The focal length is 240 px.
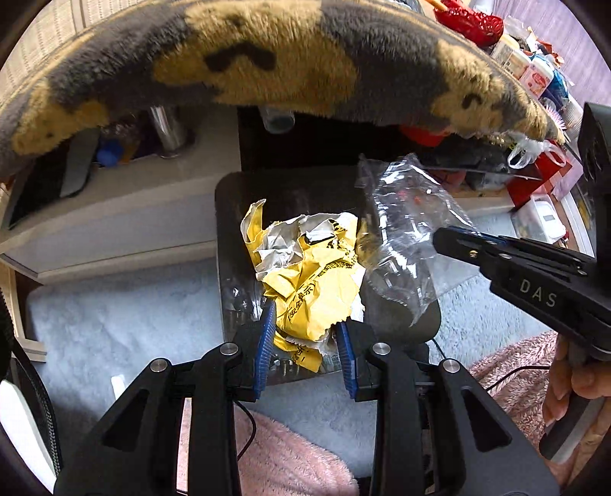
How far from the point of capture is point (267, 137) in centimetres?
25.5

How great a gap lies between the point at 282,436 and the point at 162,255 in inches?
14.04

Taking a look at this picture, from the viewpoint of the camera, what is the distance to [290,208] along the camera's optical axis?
0.211 metres

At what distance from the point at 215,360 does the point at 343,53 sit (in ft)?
0.542

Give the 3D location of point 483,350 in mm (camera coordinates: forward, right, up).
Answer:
(422, 442, -262)

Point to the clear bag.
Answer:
(401, 237)

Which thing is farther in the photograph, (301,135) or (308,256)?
(301,135)

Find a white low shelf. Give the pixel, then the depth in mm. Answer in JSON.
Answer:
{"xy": [115, 214], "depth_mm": 214}

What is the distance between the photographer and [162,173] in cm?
21.3

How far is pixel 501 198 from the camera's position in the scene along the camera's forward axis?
1.875ft

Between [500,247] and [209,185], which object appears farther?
[209,185]

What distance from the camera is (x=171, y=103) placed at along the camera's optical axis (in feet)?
0.357

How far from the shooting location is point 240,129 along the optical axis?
25.3 centimetres

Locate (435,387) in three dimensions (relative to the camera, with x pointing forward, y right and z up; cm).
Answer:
(6.0, 4.4, -4.8)

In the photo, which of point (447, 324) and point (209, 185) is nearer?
point (209, 185)

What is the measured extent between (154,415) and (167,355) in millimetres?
381

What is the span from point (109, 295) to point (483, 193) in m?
0.958

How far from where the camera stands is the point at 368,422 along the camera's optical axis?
0.336 metres

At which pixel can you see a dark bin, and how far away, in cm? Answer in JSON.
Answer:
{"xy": [229, 237], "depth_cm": 19.1}

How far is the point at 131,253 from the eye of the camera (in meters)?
0.322
